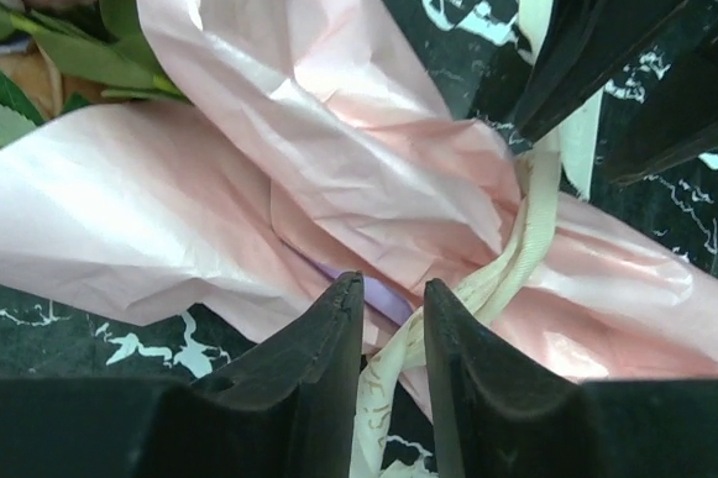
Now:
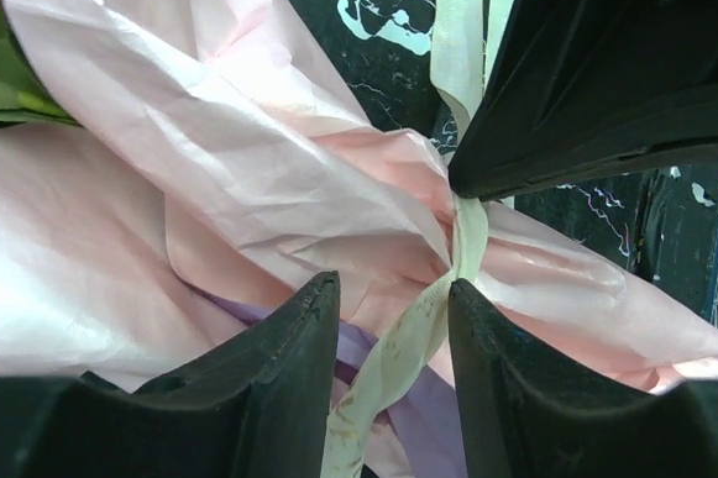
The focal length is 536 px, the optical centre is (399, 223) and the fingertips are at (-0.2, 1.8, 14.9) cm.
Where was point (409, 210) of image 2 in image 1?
[459, 201]
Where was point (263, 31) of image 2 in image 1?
[349, 31]
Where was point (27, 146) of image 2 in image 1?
[160, 115]
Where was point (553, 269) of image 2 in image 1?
[615, 262]
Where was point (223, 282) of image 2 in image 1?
[304, 240]
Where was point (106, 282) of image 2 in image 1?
[218, 219]
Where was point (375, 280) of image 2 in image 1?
[436, 257]
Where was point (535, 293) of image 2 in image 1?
[593, 284]
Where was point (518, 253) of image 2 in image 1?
[580, 243]
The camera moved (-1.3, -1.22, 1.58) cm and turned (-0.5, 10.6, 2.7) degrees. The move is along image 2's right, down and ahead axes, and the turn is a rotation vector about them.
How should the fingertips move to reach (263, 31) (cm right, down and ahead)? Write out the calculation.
Match in image 1: (349, 31)
Lens distortion: small
With the camera's turn undone = (349, 31) rotated by (0.5, -10.6, -2.7) degrees = (236, 24)
Disparity in x = 236 - 263 = -27 px
Pixels from centre = 236 - 399 = -163 px
Depth = (focal length * move right - pixels from centre * move ahead) / disparity = (536 * (-1.3) - (-163) * 1.58) / (-27) = (-696.8 - (-257.54)) / (-27) = -439.26 / (-27) = 16.3 cm
Right of the camera = (x - centre x) * depth / focal length = (263 - 399) * 16.3 / 536 = -4.1 cm
Down from the camera = (y - centre y) * depth / focal length = (31 - 223) * 16.3 / 536 = -5.8 cm
Offset = (right, down, depth) - fingertips = (-4.1, -5.8, 16.3) - (-0.2, 1.8, 14.9) = (-3.9, -7.6, 1.4) cm
Is that point where the fingertips would close? no
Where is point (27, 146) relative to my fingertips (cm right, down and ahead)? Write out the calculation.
Match in image 1: (160, 115)
Lens distortion: small
With the camera's turn undone = (160, 115) rotated by (0.5, -10.6, -2.7) degrees = (22, 113)
Disparity in y = 113 - 146 = -33 px
Pixels from centre = 113 - 223 = -110 px
Depth = (focal length * move down - pixels from centre * move ahead) / disparity = (536 * (-1.22) - (-110) * 1.58) / (-33) = (-653.92 - (-173.8)) / (-33) = -480.12 / (-33) = 14.5 cm
Right of the camera = (x - centre x) * depth / focal length = (27 - 399) * 14.5 / 536 = -10.1 cm
Down from the camera = (y - centre y) * depth / focal length = (146 - 223) * 14.5 / 536 = -2.1 cm
Offset = (right, down, depth) - fingertips = (-10.1, -2.1, 14.5) - (-0.2, 1.8, 14.9) = (-9.9, -3.9, -0.4) cm
Is that point where the fingertips would close? no
